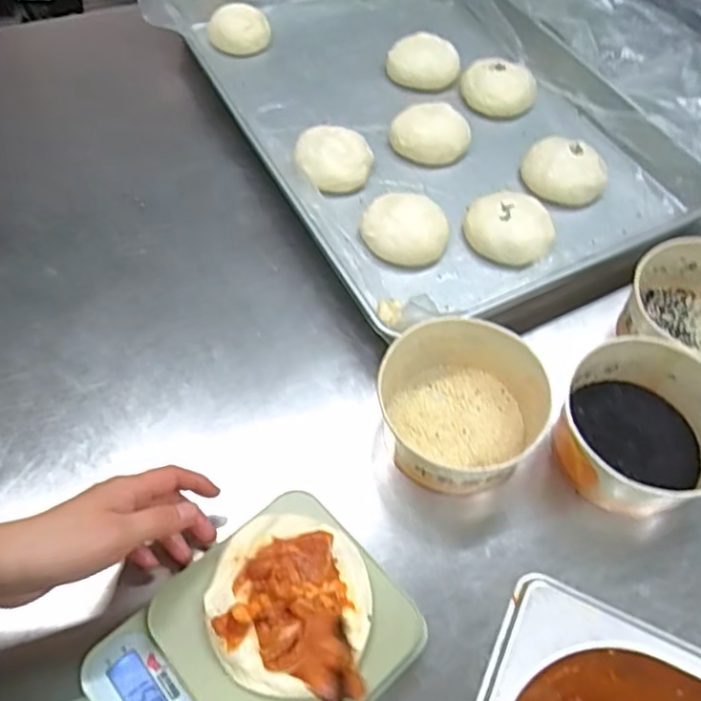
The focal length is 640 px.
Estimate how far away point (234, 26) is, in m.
0.802
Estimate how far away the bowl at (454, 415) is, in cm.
51.5
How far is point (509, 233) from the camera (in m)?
0.625
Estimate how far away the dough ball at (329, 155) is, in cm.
69.2
